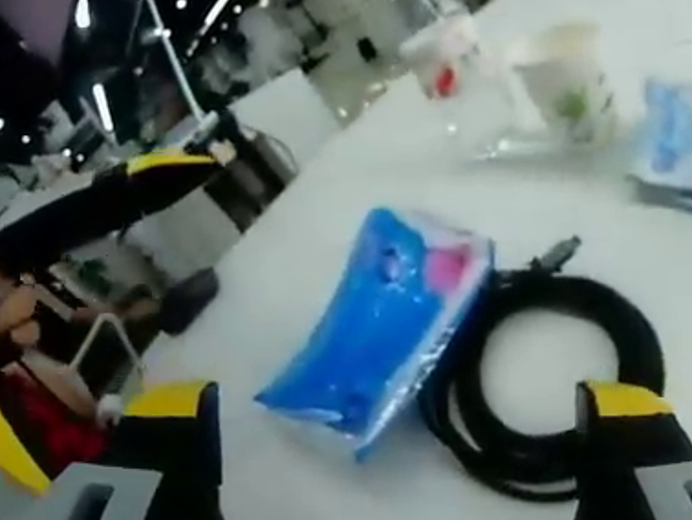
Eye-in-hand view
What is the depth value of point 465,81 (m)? 0.245 metres
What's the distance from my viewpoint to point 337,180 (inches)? 17.7 inches
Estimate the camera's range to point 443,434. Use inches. 6.2 inches
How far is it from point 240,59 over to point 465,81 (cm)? 488.2 centimetres
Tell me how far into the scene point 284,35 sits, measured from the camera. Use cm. 419.1 centimetres
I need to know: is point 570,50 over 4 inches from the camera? yes
